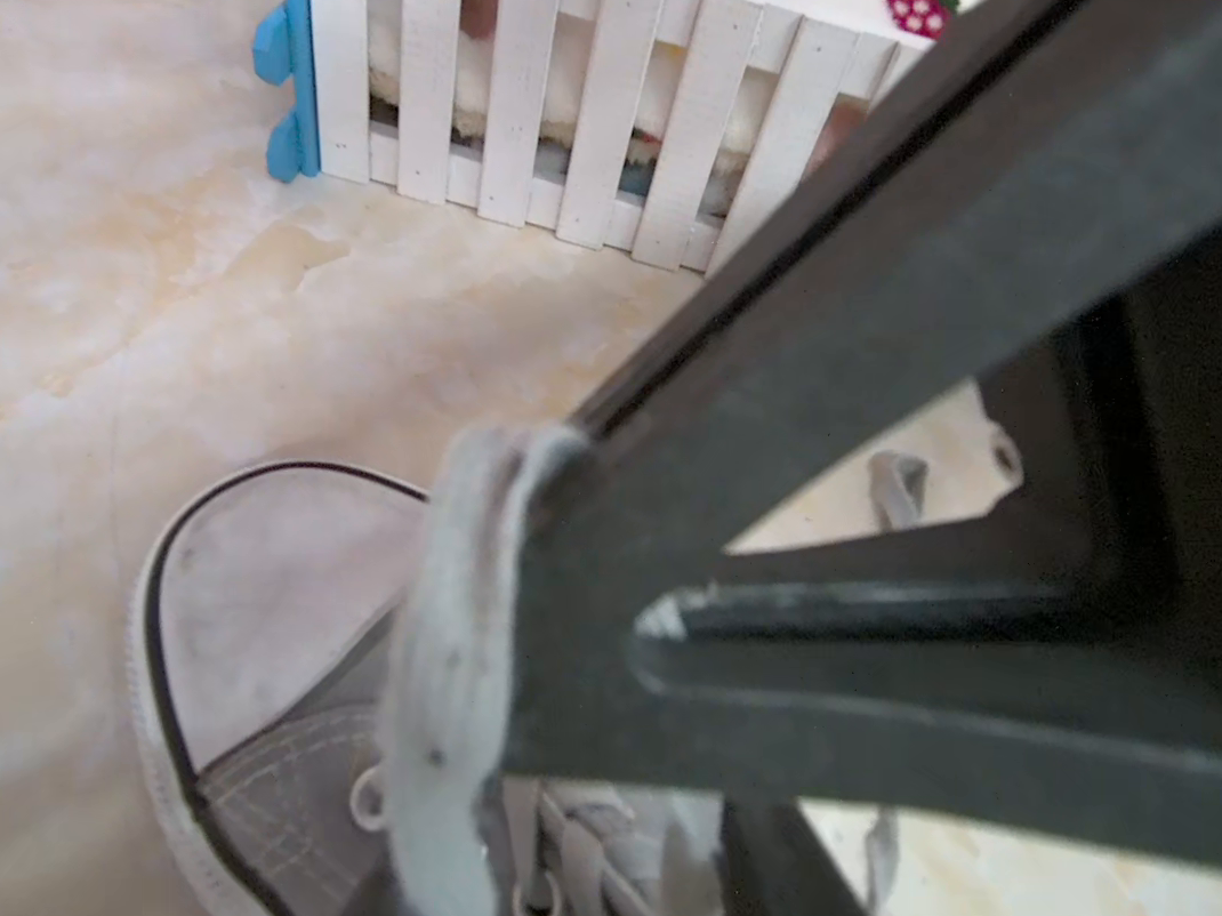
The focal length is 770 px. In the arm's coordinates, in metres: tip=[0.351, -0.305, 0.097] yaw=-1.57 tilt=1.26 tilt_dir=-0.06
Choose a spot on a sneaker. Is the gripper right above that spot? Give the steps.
Sneaker: at (279, 568)
Going straight down, the gripper lands at: (543, 913)
Error right in the picture: about -0.056 m
Error up in the picture: about 0.054 m
Picture right, in the arm's axes = (cos(yaw), sin(yaw)) = (cos(-1.57), sin(-1.57)) = (0.001, -1.000)
Picture up, in the arm's axes = (-sin(yaw), cos(yaw)) = (1.000, 0.001)
Move = error right * picture right + error up * picture up = -0.056 * (0.001, -1.000) + 0.054 * (1.000, 0.001) = (0.054, 0.056) m
Target = tip + move = (0.351, -0.305) + (0.054, 0.056) = (0.405, -0.249) m
Distance to move = sqrt(0.054^2 + 0.056^2) = 0.078 m
Lined up (within 0.02 m)? 0.078 >= 0.02, so no
